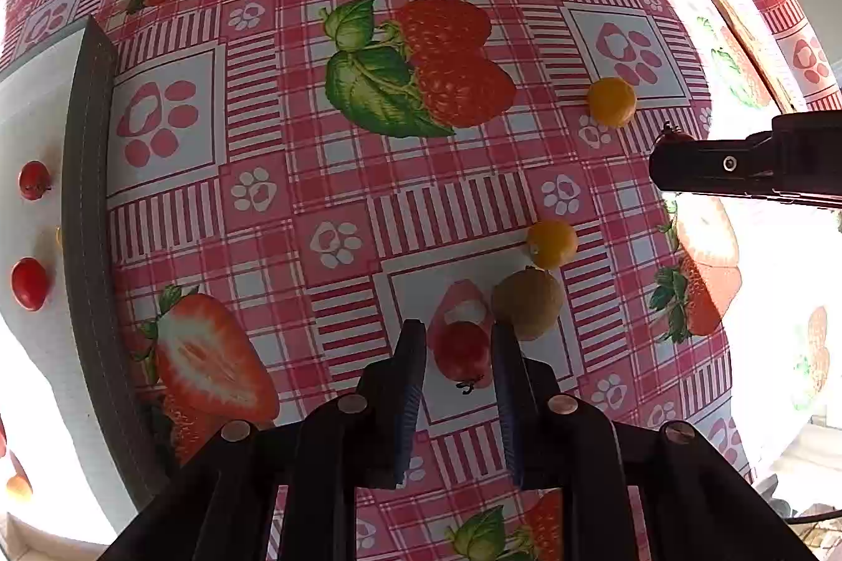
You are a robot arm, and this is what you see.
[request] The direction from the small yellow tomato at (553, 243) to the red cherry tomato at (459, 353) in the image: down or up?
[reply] Down
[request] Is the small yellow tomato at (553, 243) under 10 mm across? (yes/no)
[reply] No
